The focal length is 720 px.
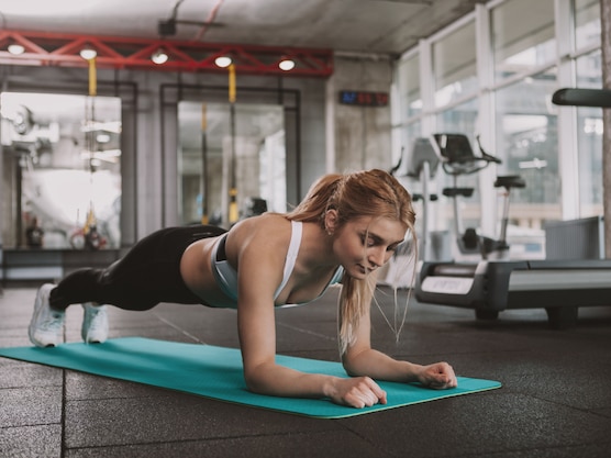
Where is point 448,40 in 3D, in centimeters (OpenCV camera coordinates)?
(194, -256, 975)

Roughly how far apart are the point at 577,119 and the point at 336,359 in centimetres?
526

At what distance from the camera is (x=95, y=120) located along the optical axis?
32.9 ft

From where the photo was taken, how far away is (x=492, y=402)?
6.13 ft

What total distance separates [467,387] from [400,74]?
9.58 meters

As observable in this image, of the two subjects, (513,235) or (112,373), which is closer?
(112,373)

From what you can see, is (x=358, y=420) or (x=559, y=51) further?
(x=559, y=51)

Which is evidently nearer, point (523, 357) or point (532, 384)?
point (532, 384)

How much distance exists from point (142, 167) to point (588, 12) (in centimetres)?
625

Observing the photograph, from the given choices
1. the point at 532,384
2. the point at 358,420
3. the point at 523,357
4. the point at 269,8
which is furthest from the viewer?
the point at 269,8

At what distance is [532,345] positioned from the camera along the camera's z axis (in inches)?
125

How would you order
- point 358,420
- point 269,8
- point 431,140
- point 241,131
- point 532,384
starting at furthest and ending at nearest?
point 241,131, point 269,8, point 431,140, point 532,384, point 358,420

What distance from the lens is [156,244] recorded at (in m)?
2.43

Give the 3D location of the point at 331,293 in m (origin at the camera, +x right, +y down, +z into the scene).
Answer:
(0.29, 0.73, 8.13)

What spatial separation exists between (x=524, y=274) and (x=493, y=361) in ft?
4.74

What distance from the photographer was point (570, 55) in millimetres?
7140

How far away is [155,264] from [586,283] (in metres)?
2.65

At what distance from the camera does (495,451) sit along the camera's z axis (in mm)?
1375

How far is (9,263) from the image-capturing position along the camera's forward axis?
9.93m

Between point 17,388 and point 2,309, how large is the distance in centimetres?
410

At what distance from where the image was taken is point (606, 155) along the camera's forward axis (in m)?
5.40

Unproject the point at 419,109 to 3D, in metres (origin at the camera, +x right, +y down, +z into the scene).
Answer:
(1.65, -1.74, 10.49)

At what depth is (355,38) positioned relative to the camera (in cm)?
1024
